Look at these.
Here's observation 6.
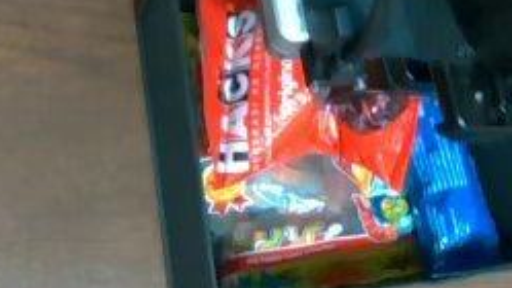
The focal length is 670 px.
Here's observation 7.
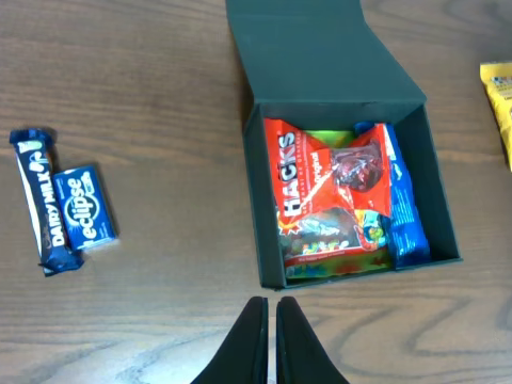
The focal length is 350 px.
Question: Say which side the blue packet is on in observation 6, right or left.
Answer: Right.

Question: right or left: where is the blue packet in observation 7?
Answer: Left.

